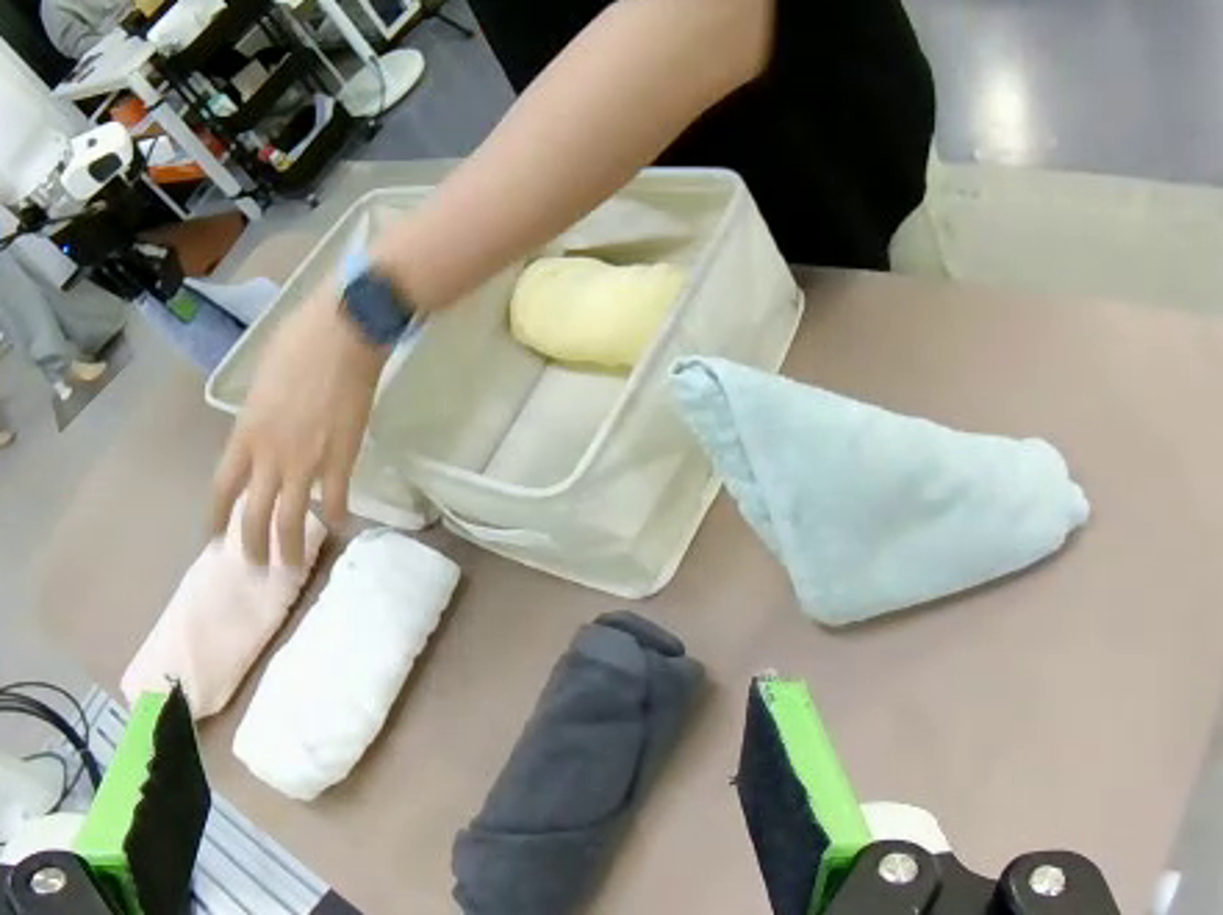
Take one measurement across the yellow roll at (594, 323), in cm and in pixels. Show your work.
Real size ≈ 8.2 cm
Endpoints: (592, 364), (599, 261)
Apparent size = sqrt((599 - 592)^2 + (364 - 261)^2) = 103 px
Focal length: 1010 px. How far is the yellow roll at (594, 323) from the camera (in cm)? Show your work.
Depth = focal length * real size / apparent size = 1010 * 8.2 / 103 = 80.4 cm
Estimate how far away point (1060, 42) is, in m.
1.976
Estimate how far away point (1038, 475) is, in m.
0.534
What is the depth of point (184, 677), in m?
0.800
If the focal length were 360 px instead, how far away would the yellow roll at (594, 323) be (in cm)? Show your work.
Depth = focal length * real size / apparent size = 360 * 8.2 / 103 = 28.7 cm
